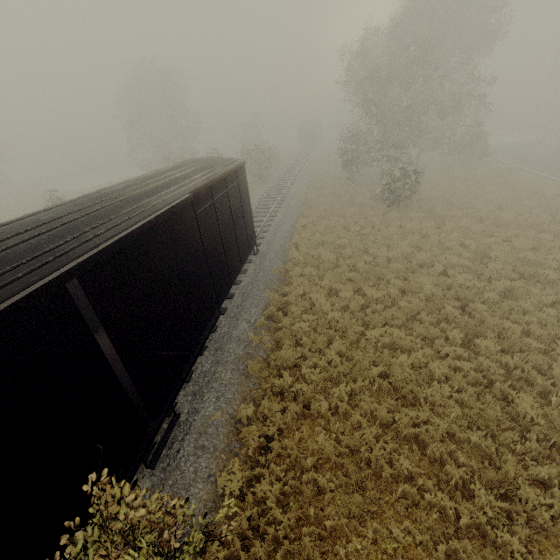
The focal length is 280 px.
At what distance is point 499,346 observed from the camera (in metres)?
8.05

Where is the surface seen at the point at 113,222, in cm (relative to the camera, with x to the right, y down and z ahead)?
(-296, -102, 496)

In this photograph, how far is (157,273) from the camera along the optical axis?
18.6 ft

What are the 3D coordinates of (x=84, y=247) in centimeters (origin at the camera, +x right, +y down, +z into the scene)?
(-288, -48, 413)

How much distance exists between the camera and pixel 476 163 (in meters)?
31.0

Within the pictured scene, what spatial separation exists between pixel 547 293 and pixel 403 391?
7.68 meters

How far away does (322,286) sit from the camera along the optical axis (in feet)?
40.1

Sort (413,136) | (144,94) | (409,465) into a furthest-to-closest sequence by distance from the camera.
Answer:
(144,94) > (413,136) > (409,465)

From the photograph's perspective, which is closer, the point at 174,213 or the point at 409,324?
the point at 174,213

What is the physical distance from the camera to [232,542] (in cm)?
516

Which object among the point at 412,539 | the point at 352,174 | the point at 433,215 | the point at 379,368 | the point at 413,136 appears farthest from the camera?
the point at 352,174

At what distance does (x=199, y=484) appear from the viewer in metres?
5.79

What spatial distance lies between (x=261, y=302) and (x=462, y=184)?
73.3 feet

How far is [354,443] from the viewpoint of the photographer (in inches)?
255

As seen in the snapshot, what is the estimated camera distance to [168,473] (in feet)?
19.6

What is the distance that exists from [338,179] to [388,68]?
10.2 m

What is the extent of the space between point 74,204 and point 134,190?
133 cm

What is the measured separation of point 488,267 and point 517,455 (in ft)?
27.0

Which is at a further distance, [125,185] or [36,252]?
[125,185]

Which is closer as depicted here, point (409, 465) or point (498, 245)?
point (409, 465)

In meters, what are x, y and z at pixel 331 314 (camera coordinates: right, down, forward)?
(1.85, 1.25, 10.12)
